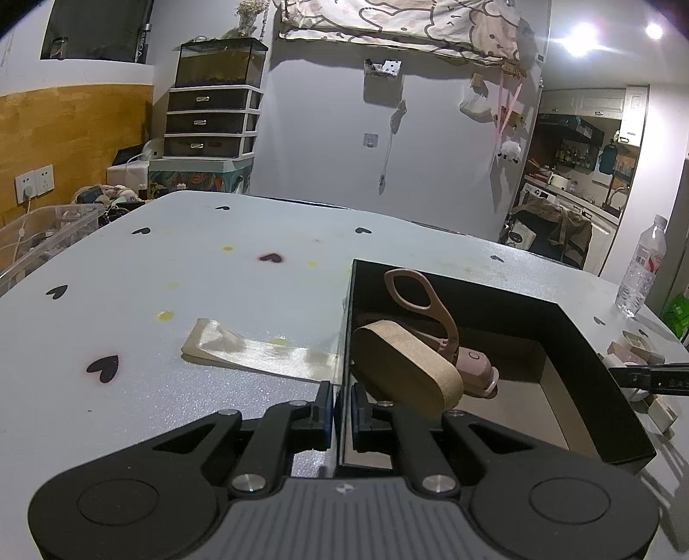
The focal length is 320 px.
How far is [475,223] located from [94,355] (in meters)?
1.432

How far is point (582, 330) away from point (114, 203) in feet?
4.141

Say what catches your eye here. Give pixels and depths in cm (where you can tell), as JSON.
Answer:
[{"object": "tan oval case", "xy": [405, 371], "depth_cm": 20.4}, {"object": "black open box", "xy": [580, 355], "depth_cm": 21.2}, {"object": "clear plastic bin", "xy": [39, 233]}]

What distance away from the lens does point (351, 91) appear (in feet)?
3.476

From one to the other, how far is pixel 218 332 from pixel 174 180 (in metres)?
1.033

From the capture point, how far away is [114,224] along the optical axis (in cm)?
41.4

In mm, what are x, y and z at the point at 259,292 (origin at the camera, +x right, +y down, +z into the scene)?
(-86, -22, 318)

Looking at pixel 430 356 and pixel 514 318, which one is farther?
pixel 514 318

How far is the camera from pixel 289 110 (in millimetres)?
1114

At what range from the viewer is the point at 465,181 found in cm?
122.2

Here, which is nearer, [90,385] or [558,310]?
[90,385]

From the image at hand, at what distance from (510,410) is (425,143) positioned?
1.227 m

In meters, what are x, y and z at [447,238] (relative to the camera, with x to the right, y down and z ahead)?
(0.199, -0.145, 0.587)

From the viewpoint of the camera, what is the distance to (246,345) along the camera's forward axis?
0.799 feet

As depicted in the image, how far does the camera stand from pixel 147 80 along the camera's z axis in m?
0.953

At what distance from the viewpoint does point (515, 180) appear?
1.185 metres

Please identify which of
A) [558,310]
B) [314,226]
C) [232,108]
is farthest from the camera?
[232,108]

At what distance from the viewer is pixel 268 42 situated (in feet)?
3.066
